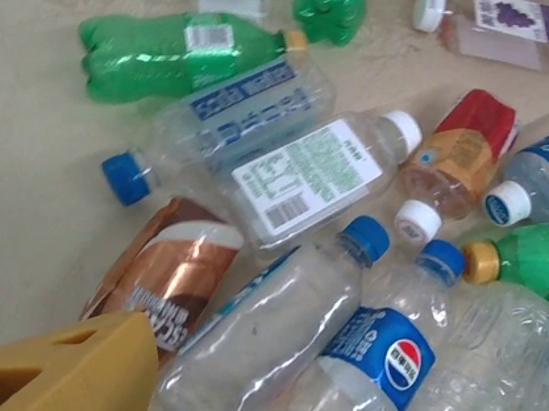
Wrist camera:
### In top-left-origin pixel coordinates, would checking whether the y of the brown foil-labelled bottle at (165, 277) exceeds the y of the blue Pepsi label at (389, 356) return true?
no

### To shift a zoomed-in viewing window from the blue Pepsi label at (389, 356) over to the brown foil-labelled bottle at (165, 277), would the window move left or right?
left

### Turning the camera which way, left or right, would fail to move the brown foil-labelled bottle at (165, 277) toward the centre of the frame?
right

